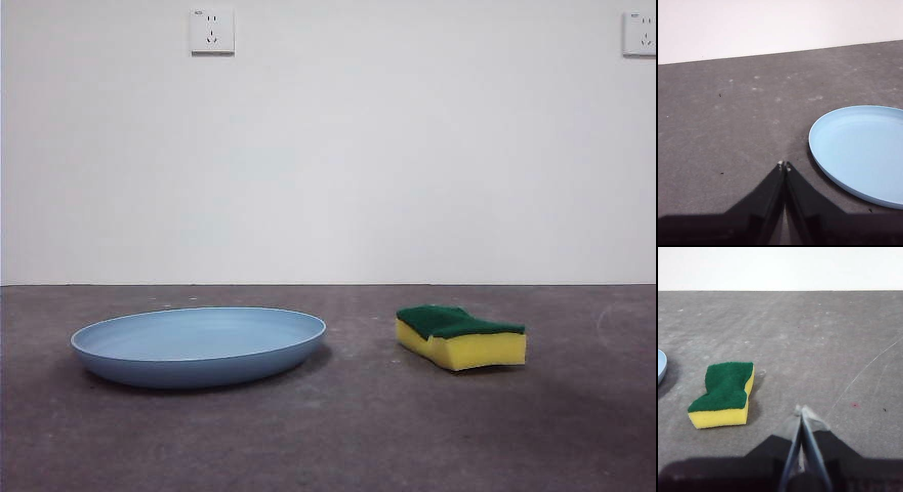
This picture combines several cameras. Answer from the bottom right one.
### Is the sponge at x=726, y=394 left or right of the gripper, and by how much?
9.4 centimeters left, approximately.

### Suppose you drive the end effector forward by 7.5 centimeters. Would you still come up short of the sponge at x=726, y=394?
Yes

